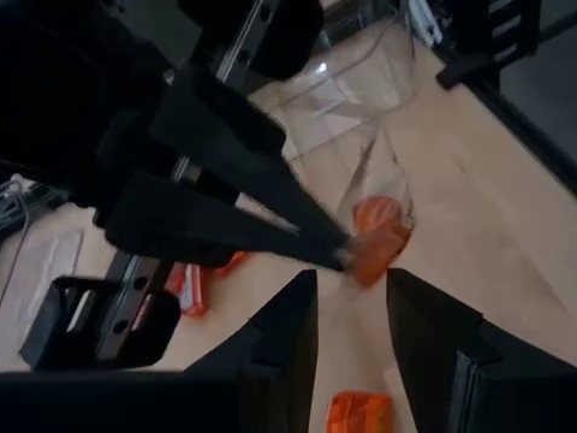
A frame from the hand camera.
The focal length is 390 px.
Query: Depth estimate for the spot at x=530, y=326, please. Roughly is fine.
Result: 262 millimeters
Query: How much more remote from the camera is the spot at x=254, y=288 than the spot at x=386, y=354? Roughly is fine.
Result: 92 millimeters
Query: need distance the spot at x=200, y=132 to the spot at x=254, y=288
Roughly is fine.
Result: 275 millimeters
